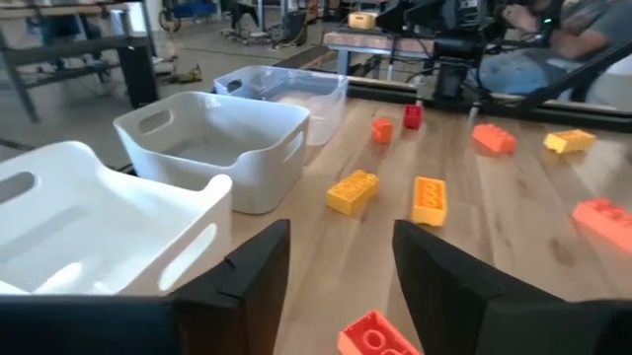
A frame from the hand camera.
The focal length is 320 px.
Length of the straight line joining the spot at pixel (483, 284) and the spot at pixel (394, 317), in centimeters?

19.4 centimeters

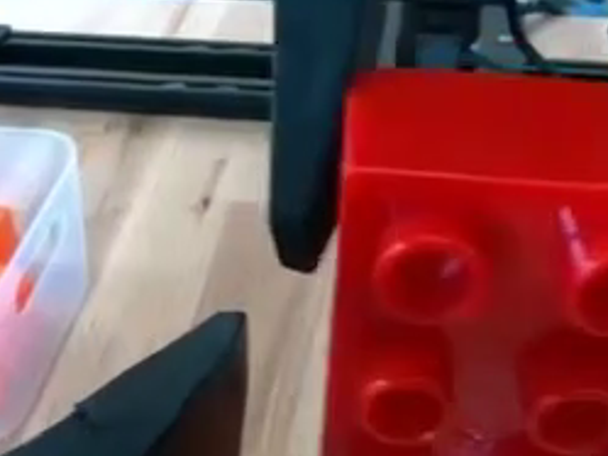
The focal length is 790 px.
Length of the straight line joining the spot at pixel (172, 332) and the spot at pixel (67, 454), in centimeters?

33.9 centimeters

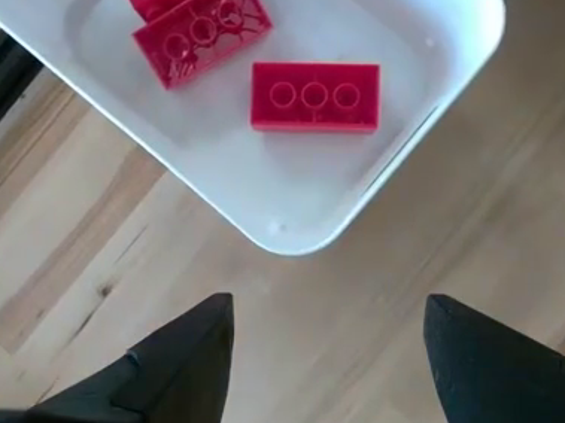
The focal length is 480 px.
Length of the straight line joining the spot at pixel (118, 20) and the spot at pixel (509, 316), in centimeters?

27.3 centimeters

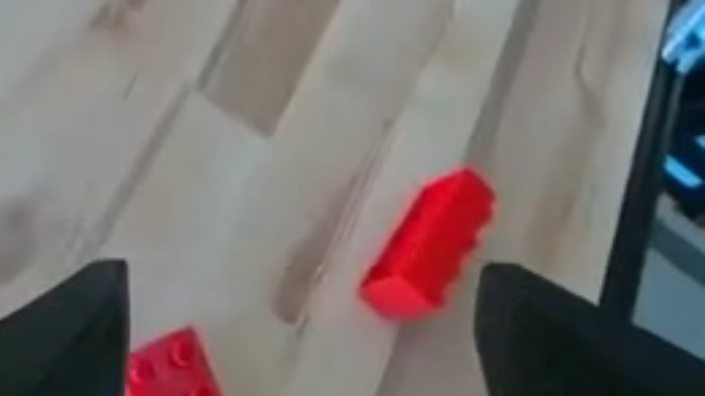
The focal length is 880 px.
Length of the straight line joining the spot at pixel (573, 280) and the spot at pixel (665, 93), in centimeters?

14.5 centimeters

